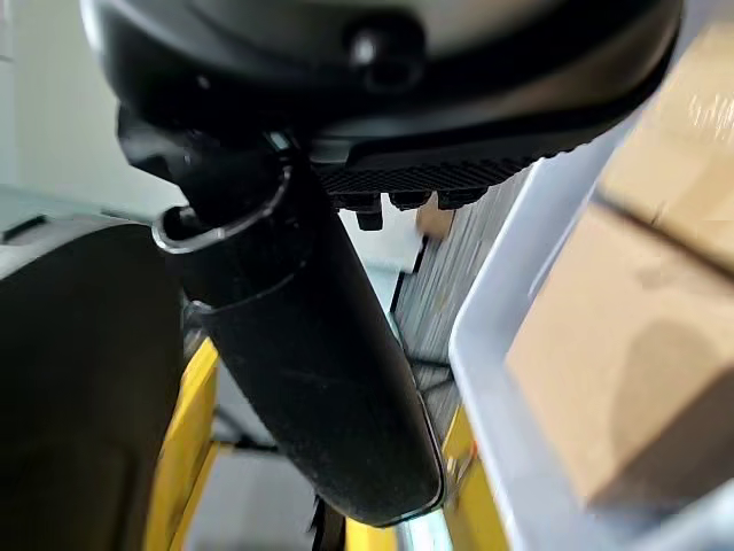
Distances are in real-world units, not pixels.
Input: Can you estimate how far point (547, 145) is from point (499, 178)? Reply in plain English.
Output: The distance separating point (499, 178) and point (547, 145) is roughly 0.8 inches.
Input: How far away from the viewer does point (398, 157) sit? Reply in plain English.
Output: From the lens, point (398, 157) is about 2.8 inches away.
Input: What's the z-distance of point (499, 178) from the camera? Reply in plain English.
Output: Looking through the camera, point (499, 178) is about 3.5 inches away.
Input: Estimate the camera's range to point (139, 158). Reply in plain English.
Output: As far as I can tell, point (139, 158) is 2.7 inches from the camera.
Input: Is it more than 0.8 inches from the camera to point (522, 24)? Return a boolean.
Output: true
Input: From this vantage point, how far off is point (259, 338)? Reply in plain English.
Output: Measured from the camera, point (259, 338) is 3.1 inches away.
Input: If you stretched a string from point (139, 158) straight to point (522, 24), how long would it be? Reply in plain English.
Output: The real-world distance between point (139, 158) and point (522, 24) is approximately 2.8 inches.
